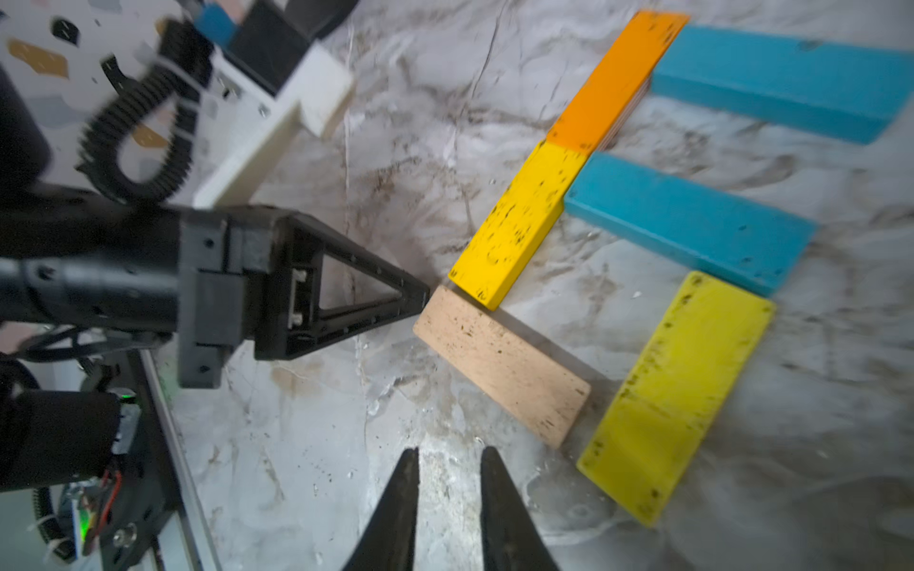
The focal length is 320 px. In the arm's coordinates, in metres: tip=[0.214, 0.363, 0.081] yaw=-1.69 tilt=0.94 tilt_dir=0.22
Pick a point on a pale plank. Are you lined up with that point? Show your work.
Pale plank: at (502, 365)
Where the gripper would land if lowered straight down: (510, 453)
Offset right in the image ≈ 0.003 m
Offset up in the image ≈ 0.036 m
Image right, in the arm's axes = (cos(yaw), sin(yaw)) = (cos(-1.69), sin(-1.69)) = (-0.119, -0.993)
Image up, in the arm's axes = (-sin(yaw), cos(yaw)) = (0.993, -0.119)
Move = offset right · image right + offset up · image up = 0.003 · (-0.119, -0.993) + 0.036 · (0.993, -0.119) = (0.035, -0.007) m
New position = tip + move = (0.214, 0.363) + (0.035, -0.007) = (0.249, 0.356) m
Length of the move = √(0.035² + (-0.007)²) = 0.036 m
Lined up (within 0.02 m)? 0.036 ≥ 0.02, so no
